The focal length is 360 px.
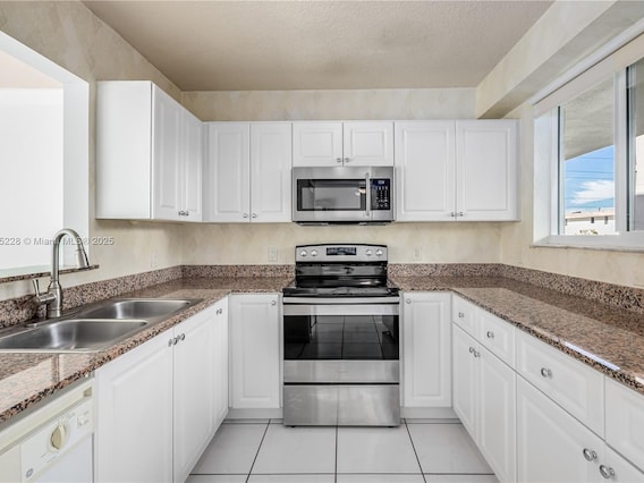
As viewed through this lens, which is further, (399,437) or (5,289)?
(399,437)

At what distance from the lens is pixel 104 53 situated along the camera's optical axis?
2.07 meters

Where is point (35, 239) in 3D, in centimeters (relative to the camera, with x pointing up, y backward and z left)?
(1, -188, 148)

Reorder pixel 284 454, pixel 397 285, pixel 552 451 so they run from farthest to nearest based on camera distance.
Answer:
1. pixel 397 285
2. pixel 284 454
3. pixel 552 451

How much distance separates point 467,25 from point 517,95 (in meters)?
0.69

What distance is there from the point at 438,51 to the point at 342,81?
2.49 feet

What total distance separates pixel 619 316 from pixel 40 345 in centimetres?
243

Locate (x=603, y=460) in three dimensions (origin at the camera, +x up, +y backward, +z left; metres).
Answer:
(-0.61, -0.98, -0.79)

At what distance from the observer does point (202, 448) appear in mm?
1952

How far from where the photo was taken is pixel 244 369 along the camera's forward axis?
243 centimetres

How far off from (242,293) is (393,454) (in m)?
1.36

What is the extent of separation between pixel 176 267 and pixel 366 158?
176 centimetres

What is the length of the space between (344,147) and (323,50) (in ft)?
2.19

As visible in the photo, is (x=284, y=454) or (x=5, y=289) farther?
(x=284, y=454)

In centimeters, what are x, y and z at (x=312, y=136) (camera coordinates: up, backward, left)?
(79, -269, 7)

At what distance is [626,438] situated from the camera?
90 centimetres

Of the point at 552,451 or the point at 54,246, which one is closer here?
the point at 552,451

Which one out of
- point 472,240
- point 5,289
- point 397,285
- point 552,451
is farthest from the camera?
point 472,240

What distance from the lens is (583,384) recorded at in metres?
1.07

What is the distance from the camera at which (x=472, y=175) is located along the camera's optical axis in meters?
2.65

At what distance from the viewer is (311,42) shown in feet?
7.35

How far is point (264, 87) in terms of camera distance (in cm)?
294

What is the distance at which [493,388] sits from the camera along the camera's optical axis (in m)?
1.73
